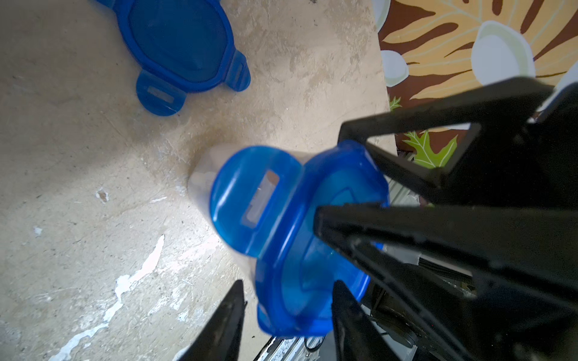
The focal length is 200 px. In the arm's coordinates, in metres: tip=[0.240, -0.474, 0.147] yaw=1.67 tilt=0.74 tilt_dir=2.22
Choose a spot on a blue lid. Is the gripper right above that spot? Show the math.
Blue lid: pixel (177, 35)
Spot straight below the gripper: (203, 221)
Offset right in the picture: about -0.017 m
Offset up in the picture: about 0.151 m
Picture right, in the arm's axes = (cos(yaw), sin(yaw)) = (cos(1.67), sin(1.67)) = (-0.099, 0.995)
Picture up, in the arm's axes = (-sin(yaw), cos(yaw)) = (-0.995, -0.099)
Move = offset right * picture right + offset up * picture up = -0.017 * (-0.099, 0.995) + 0.151 * (-0.995, -0.099) = (-0.149, -0.032) m
Target = tip + move = (0.240, -0.474) + (-0.149, -0.032) = (0.091, -0.506) m
Length of the move = sqrt((-0.149)^2 + (-0.032)^2) = 0.152 m
Lined up (within 0.02 m)? 0.152 >= 0.02, so no
